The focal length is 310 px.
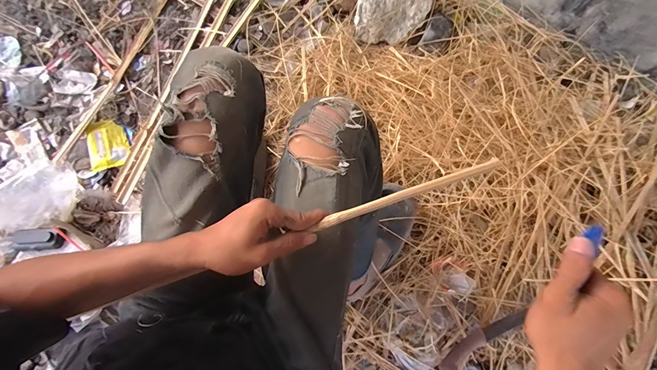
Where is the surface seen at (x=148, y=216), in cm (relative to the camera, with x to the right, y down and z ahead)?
(-24.0, 4.2, 41.4)

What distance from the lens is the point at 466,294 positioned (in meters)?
0.757

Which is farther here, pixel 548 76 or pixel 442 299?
pixel 548 76

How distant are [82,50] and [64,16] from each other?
135 mm

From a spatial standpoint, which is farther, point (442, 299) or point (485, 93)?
point (485, 93)

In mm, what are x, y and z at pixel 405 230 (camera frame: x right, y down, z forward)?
(195, 116, 787)

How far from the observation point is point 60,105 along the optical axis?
870 millimetres

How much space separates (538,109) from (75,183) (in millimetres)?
1306

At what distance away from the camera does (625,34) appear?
86.3 centimetres

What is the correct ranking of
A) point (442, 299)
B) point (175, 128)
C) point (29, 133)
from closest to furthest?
point (175, 128) → point (442, 299) → point (29, 133)

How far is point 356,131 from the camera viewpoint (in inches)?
16.06

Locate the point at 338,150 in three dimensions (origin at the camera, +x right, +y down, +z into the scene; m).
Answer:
(0.013, -0.044, 0.392)

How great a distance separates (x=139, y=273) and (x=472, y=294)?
2.407ft

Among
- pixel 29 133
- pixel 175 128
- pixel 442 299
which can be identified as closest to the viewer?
pixel 175 128

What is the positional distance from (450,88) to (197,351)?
851 mm

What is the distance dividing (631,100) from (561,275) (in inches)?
38.99

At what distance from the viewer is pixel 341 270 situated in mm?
417

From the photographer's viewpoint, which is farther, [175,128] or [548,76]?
[548,76]

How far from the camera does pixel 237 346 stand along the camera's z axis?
0.408 m

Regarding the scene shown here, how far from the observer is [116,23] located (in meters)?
0.939

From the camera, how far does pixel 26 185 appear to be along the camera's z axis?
0.715 metres

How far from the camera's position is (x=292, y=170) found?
0.402m

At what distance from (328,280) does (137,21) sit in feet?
3.293
